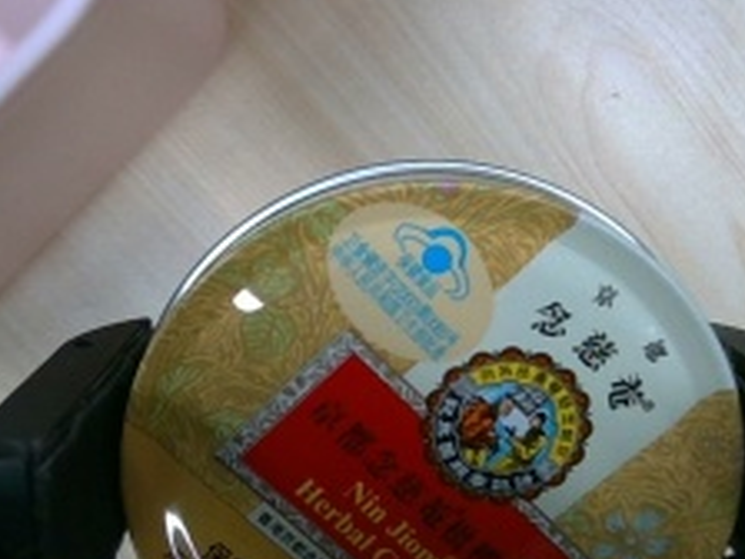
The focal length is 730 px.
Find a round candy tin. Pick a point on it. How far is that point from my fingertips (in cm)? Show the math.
Where the fingertips would meet: pixel (405, 357), depth: about 11.2 cm
Round candy tin: pixel (434, 424), depth: about 6.7 cm
Forward = object depth - fingertip depth = 6.7 - 11.2 = -4.5 cm
Right of the fingertips: about -0.1 cm
Down from the fingertips: about 0.4 cm
Distance = sqrt(forward^2 + right^2 + down^2) = sqrt((-4.5)^2 + (-0.1)^2 + 0.4^2) = 4.5 cm
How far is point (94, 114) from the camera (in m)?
0.126
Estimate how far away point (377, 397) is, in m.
0.067
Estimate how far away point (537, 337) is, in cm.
6.5
